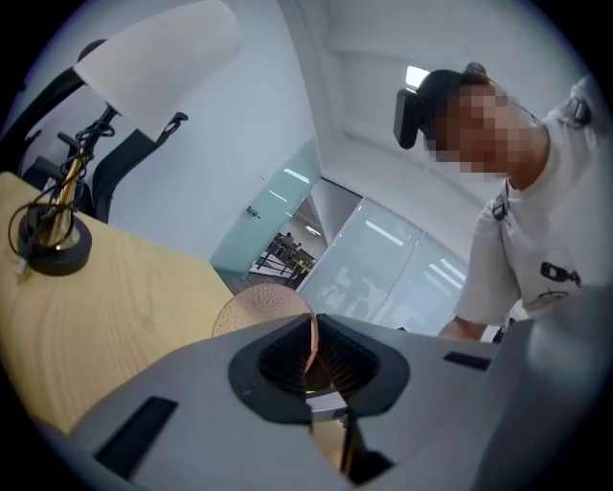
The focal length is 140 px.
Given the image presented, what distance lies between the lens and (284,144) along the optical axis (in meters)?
1.536

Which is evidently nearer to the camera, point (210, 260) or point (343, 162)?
point (210, 260)

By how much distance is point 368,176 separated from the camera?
2.291m

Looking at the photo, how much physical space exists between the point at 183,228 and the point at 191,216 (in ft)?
0.477

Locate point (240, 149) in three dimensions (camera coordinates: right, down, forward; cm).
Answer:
(-65.1, -91.9, 117.0)

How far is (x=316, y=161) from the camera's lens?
219.1 cm

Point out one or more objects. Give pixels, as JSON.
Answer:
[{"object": "cup", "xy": [259, 304]}]

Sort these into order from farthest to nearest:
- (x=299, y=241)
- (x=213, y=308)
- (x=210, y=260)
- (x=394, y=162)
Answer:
1. (x=299, y=241)
2. (x=394, y=162)
3. (x=210, y=260)
4. (x=213, y=308)

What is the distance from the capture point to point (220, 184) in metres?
1.219

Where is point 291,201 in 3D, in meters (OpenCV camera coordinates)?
(-0.274, -0.692, 2.282)

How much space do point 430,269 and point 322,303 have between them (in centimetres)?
167.9

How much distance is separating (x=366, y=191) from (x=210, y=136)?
2231 mm

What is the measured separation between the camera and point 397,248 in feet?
6.294

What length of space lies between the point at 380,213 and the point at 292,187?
4.679 feet

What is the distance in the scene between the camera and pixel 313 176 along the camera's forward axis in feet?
7.751

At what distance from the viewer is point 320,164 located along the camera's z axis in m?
2.304

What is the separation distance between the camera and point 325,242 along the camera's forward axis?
4423 mm

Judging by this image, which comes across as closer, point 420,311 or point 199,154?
point 199,154
